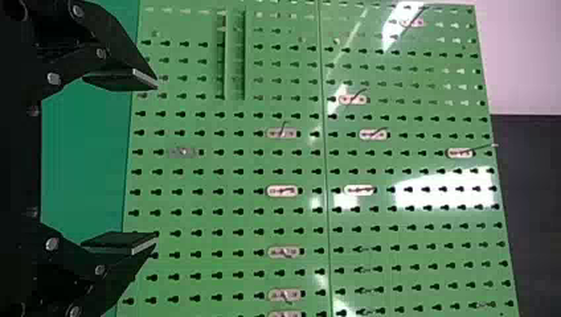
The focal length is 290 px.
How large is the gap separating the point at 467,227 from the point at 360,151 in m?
0.40

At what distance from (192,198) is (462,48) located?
99.3 centimetres

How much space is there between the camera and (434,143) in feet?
2.90

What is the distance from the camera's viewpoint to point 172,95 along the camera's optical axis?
0.82 meters

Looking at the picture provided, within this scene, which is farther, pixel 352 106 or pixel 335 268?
pixel 352 106

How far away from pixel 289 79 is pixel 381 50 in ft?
1.07

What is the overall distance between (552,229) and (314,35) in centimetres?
101.5

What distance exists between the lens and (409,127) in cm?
88.3

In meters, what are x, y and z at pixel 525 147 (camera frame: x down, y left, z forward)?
(-0.046, -0.853, 0.980)

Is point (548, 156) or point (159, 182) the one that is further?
point (548, 156)

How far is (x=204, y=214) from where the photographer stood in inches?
30.71

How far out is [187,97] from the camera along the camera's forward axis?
0.83 m

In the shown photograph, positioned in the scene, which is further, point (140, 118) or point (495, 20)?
point (495, 20)

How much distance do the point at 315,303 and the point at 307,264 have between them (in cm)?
10.3

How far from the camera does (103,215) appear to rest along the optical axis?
740mm

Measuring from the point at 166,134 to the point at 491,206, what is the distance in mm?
995

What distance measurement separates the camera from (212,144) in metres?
0.81

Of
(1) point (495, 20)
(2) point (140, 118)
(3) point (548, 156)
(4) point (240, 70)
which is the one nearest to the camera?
(2) point (140, 118)

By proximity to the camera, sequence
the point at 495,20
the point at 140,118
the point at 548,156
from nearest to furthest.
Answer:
1. the point at 140,118
2. the point at 548,156
3. the point at 495,20

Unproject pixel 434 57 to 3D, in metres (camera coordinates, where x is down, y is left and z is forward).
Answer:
(-0.340, -0.510, 0.933)

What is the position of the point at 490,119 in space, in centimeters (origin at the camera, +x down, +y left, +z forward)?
(-13.3, -68.4, 92.0)

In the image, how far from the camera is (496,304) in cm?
81.7

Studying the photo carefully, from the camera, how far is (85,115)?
0.75 meters
